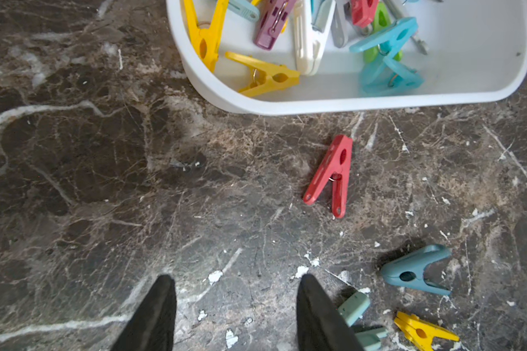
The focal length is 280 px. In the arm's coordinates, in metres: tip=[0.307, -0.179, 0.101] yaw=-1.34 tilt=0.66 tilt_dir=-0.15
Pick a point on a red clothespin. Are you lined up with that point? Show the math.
Red clothespin: at (334, 168)
Spot straight below the gripper: (196, 236)
Gap right in the picture ≈ 0.096 m
Gap up in the picture ≈ 0.041 m
Picture right, in the arm's axes = (cos(yaw), sin(yaw)) = (cos(-1.34), sin(-1.34)) = (0.229, -0.973)
Picture up, in the arm's axes = (-sin(yaw), cos(yaw)) = (0.973, 0.229)
Move = gap right × picture right + gap up × picture up = 0.096 × (0.229, -0.973) + 0.041 × (0.973, 0.229) = (0.062, -0.084) m
Target = tip + move = (0.307, -0.179) + (0.062, -0.084) = (0.369, -0.263) m
Length of the move = √(0.062² + (-0.084)²) = 0.104 m
Lined up (within 0.02 m)? 0.104 ≥ 0.02, so no
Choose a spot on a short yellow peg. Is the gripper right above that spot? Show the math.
Short yellow peg: at (419, 332)
Spot straight below the gripper: (196, 236)
Gap right in the picture ≈ 0.172 m
Gap up in the picture ≈ -0.075 m
Picture right, in the arm's axes = (cos(yaw), sin(yaw)) = (cos(-1.34), sin(-1.34)) = (0.229, -0.973)
Picture up, in the arm's axes = (-sin(yaw), cos(yaw)) = (0.973, 0.229)
Move = gap right × picture right + gap up × picture up = 0.172 × (0.229, -0.973) + (-0.075) × (0.973, 0.229) = (-0.034, -0.185) m
Target = tip + move = (0.307, -0.179) + (-0.034, -0.185) = (0.273, -0.364) m
Length of the move = √((-0.034)² + (-0.185)²) = 0.188 m
Lined up (within 0.02 m)? 0.188 ≥ 0.02, so no
